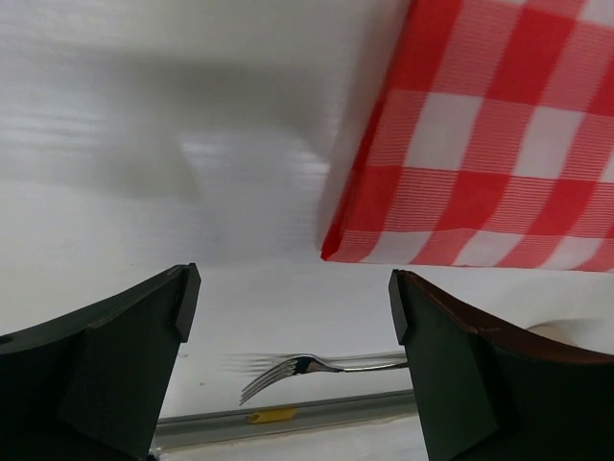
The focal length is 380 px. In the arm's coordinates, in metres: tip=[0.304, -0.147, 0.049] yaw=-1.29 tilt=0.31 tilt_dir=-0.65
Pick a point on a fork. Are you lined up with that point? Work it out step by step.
Fork: pixel (303, 364)
Spot straight below the gripper: (274, 216)
Gap right in the image ≈ 0.014 m
Gap up in the image ≈ -0.139 m
Image right, in the arm's axes = (cos(yaw), sin(yaw)) = (cos(-1.29), sin(-1.29)) = (0.277, -0.961)
Image up, in the arm's axes = (-sin(yaw), cos(yaw)) = (0.961, 0.277)
Move = gap right · image right + gap up · image up = 0.014 · (0.277, -0.961) + (-0.139) · (0.961, 0.277) = (-0.130, -0.052) m
New position = tip + move = (0.304, -0.147) + (-0.130, -0.052) = (0.174, -0.199) m
Distance to move = √((-0.130)² + (-0.052)²) = 0.140 m
Lined up (within 0.02 m)? 0.140 ≥ 0.02, so no
